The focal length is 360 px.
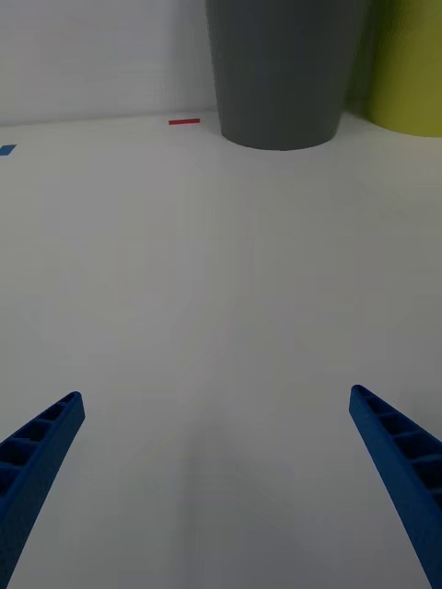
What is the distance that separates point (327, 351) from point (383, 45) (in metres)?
0.471

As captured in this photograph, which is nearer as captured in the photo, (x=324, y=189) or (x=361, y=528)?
(x=361, y=528)

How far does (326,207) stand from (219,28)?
0.234 metres

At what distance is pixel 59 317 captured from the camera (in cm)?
25.1

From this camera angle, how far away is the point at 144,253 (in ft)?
0.993

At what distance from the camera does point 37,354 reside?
0.228m

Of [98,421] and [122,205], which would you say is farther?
[122,205]

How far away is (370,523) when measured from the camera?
0.152 meters

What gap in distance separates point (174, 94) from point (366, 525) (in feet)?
1.970

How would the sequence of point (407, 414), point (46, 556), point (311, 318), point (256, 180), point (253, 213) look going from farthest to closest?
point (256, 180)
point (253, 213)
point (311, 318)
point (407, 414)
point (46, 556)

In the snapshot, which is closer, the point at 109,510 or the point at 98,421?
the point at 109,510

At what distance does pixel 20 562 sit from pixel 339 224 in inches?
12.29

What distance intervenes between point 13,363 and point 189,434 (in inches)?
4.82

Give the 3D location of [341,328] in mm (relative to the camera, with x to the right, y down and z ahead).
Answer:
(79, 20, 234)

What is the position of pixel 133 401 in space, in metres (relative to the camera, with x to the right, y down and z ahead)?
(-0.048, 0.058, 0.200)

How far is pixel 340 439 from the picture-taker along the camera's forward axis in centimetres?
18.0

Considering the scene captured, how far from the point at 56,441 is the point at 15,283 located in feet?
0.682

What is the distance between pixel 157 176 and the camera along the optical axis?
16.19 inches

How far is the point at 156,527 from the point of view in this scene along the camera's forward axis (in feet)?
0.507

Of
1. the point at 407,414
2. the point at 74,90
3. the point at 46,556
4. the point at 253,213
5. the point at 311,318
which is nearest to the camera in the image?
the point at 46,556

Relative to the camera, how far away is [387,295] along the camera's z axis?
0.833 ft

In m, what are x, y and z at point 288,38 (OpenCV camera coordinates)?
(0.070, -0.263, 0.365)

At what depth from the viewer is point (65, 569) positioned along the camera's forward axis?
5.72 inches
